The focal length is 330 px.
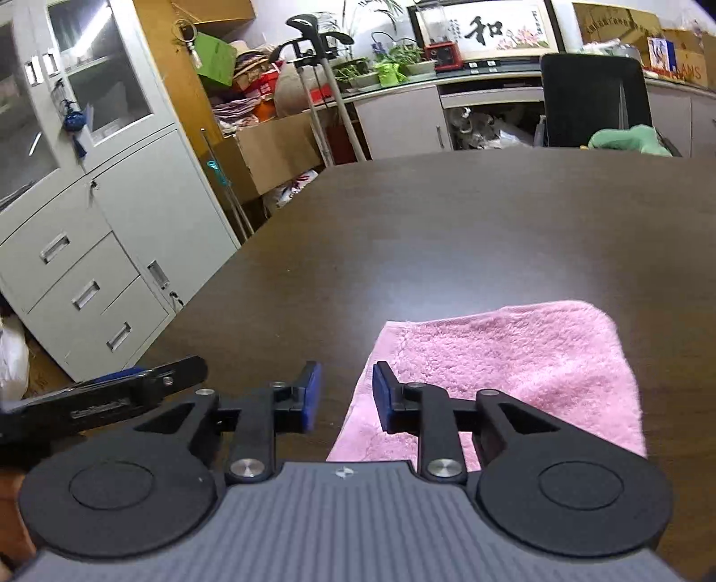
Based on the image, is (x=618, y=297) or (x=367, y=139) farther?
(x=367, y=139)

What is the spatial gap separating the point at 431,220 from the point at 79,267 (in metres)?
0.965

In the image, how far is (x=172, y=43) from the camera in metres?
1.205

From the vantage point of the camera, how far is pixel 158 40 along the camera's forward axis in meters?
1.123

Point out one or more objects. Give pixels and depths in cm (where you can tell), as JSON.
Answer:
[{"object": "pink towel", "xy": [515, 357], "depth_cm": 16.5}, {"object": "dark wooden table", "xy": [447, 232], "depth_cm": 33.4}, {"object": "green cloth", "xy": [630, 139]}]

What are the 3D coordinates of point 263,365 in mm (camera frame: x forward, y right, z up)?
(264, -70, -60)

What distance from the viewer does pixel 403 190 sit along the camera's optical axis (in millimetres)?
451

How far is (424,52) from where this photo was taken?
1.369m

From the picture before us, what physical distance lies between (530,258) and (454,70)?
1.548m

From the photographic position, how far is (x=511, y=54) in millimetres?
1324

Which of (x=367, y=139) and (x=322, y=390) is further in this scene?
(x=367, y=139)

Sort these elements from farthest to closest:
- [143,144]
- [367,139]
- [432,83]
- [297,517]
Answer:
1. [367,139]
2. [432,83]
3. [143,144]
4. [297,517]

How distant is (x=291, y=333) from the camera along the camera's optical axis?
0.933ft

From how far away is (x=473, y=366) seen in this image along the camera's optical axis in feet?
0.578

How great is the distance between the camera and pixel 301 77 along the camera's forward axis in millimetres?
1213

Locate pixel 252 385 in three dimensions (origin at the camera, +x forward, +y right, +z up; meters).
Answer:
(0.249, -0.075, -0.074)

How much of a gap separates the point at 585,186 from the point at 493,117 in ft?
4.133

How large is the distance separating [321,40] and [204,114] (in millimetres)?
790
